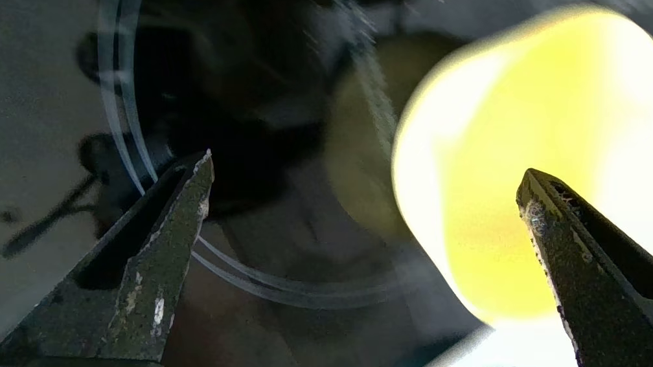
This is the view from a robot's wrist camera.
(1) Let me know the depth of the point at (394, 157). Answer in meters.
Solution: It's about 0.181 meters away.
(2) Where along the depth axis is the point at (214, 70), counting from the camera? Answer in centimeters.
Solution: About 14.2 centimeters from the camera.
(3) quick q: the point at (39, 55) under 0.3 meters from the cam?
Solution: Yes.
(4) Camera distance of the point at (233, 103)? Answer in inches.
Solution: 5.8 inches or so.
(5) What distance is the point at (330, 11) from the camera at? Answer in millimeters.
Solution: It's about 152 millimeters away.
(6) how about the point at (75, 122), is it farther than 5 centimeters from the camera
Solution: Yes.
